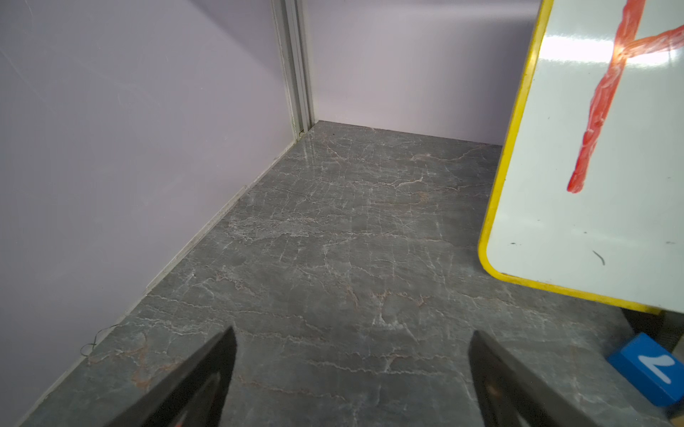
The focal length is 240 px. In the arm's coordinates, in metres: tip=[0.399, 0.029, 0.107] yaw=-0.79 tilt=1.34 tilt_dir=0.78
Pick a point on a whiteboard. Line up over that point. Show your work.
Whiteboard: pixel (590, 239)
Spot straight below the gripper: (346, 411)
Gap right in the picture ≈ 0.180 m
Gap up in the picture ≈ 0.079 m
Picture right, in the arm's axes = (cos(yaw), sin(yaw)) = (cos(-0.79), sin(-0.79)) = (0.704, -0.710)
Picture up, in the arm's axes = (-sin(yaw), cos(yaw)) = (0.710, 0.704)
Move = gap right × picture right + gap up × picture up = 0.180 × (0.704, -0.710) + 0.079 × (0.710, 0.704) = (0.183, -0.072) m
New position = tip + move = (0.399, 0.029) + (0.183, -0.072) = (0.582, -0.043) m
Distance to move = √(0.183² + (-0.072)²) = 0.197 m
Lined up already (within 0.02 m)? 0.197 ≥ 0.02, so no
